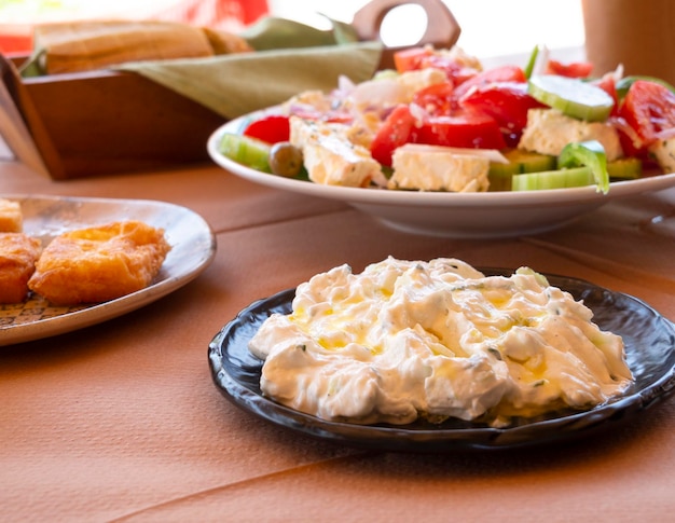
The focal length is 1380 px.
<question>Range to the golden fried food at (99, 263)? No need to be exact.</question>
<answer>54 centimetres</answer>
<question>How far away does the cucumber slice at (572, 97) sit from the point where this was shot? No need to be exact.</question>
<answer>62 centimetres</answer>
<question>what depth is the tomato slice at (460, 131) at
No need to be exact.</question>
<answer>63 centimetres</answer>
